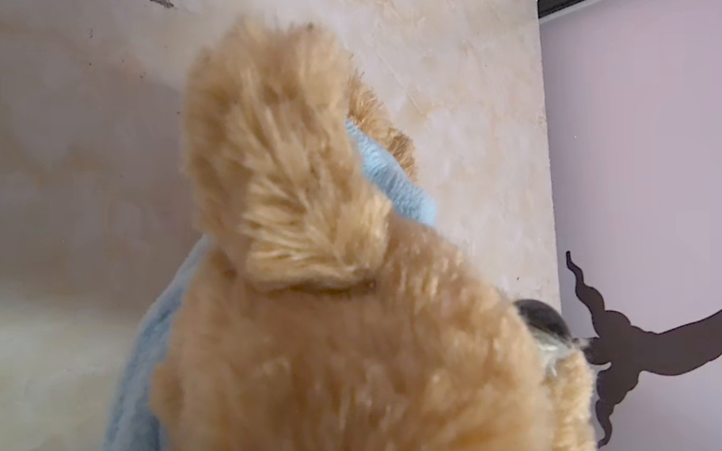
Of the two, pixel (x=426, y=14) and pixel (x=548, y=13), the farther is pixel (x=548, y=13).
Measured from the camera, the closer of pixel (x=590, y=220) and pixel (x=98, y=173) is pixel (x=98, y=173).
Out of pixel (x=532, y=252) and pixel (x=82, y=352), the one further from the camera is pixel (x=532, y=252).
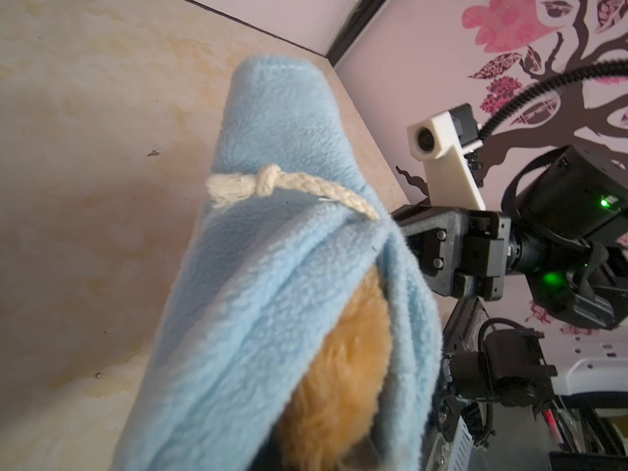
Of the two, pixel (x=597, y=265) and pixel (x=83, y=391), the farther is pixel (x=597, y=265).
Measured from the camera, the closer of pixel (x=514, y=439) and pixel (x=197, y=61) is pixel (x=197, y=61).
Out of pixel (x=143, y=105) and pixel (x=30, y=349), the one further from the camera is pixel (x=143, y=105).
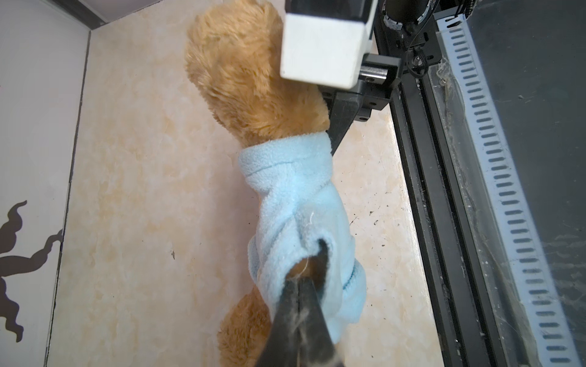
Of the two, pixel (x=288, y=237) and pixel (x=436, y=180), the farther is pixel (x=436, y=180).
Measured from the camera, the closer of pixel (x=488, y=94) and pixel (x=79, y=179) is pixel (x=488, y=94).
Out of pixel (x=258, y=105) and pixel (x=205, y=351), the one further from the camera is pixel (x=205, y=351).
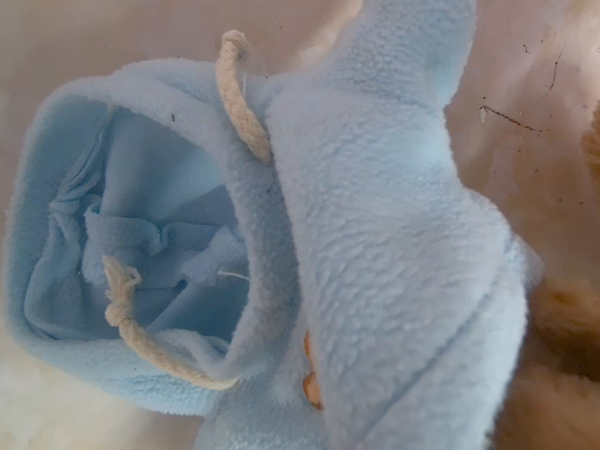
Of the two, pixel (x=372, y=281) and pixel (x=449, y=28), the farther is pixel (x=449, y=28).
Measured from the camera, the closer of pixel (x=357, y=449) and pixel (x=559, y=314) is pixel (x=357, y=449).
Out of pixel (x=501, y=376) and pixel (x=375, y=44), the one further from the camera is pixel (x=375, y=44).
